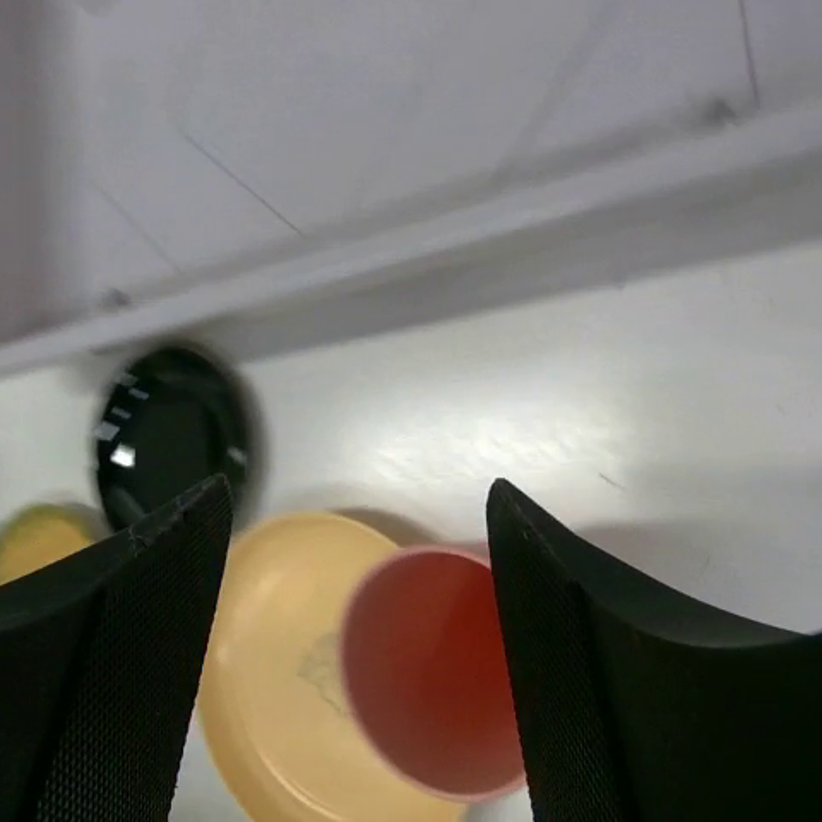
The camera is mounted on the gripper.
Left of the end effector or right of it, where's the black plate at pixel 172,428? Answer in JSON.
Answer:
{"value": "left"}
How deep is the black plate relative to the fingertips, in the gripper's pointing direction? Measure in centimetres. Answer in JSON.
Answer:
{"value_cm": 21.3}
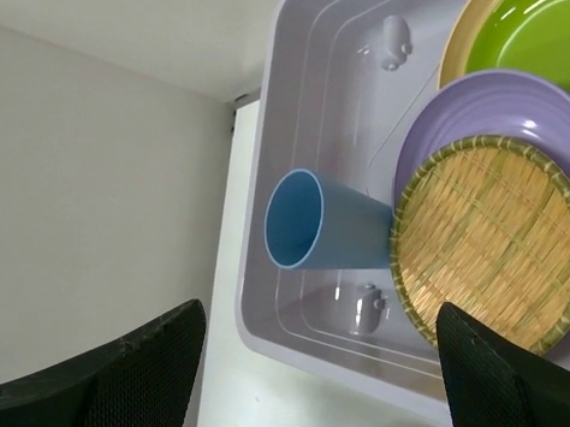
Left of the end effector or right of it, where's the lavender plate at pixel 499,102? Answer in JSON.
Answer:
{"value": "right"}
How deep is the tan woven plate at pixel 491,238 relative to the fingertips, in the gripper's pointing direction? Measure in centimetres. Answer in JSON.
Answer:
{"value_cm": 16.0}
